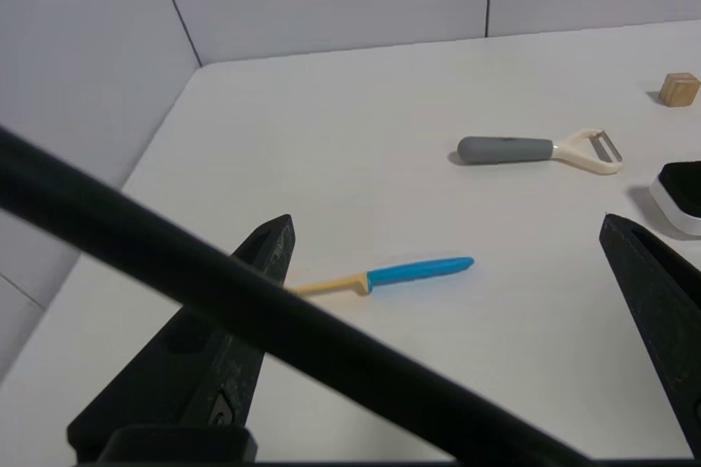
1. From the camera's view, which side of the untouched wooden cube at (682, 85) should I push, right or left, to slide it toward the peeler at (482, 150)?
Options: right | left
right
2. If a robot mixed up left and right and fetched what it thought was the right one of the peeler at (482, 150) and the untouched wooden cube at (682, 85) in this image, which would it bring, the peeler at (482, 150) or the untouched wooden cube at (682, 85)?
Options: the peeler | the untouched wooden cube
the peeler
